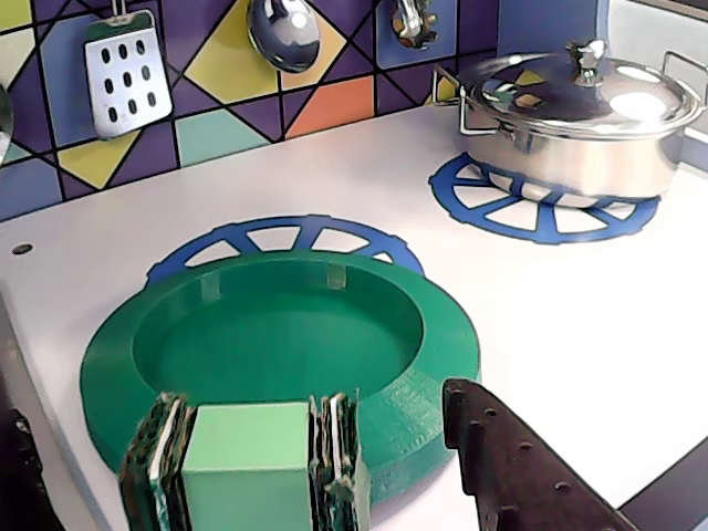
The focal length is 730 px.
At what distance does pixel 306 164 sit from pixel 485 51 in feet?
0.519

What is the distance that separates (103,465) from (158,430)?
69mm

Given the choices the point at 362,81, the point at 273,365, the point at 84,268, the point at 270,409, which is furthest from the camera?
the point at 362,81

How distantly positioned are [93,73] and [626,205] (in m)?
0.235

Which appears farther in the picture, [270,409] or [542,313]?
[542,313]

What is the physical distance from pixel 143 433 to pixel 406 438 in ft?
0.203

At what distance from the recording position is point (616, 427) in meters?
0.194

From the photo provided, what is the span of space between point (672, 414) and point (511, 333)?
56 millimetres

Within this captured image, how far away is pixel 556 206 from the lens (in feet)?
1.019

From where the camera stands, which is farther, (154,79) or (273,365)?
(154,79)

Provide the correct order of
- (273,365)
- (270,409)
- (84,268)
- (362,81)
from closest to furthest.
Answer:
(270,409) < (273,365) < (84,268) < (362,81)

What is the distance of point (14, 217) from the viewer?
32.2 centimetres

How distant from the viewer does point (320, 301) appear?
245mm

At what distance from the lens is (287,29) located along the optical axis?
33.0cm

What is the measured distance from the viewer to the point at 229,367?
0.214 m

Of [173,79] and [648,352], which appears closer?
[648,352]

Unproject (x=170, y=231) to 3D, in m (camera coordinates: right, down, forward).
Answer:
(-0.087, -0.013, 0.300)

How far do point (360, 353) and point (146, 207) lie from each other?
0.152 metres

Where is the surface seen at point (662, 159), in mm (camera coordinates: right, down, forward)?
(118, -43, 296)

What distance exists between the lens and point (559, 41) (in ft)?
1.327

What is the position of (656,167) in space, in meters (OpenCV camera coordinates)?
(0.116, -0.039, 0.297)

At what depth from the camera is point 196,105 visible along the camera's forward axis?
35.1 cm

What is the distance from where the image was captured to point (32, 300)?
0.258m
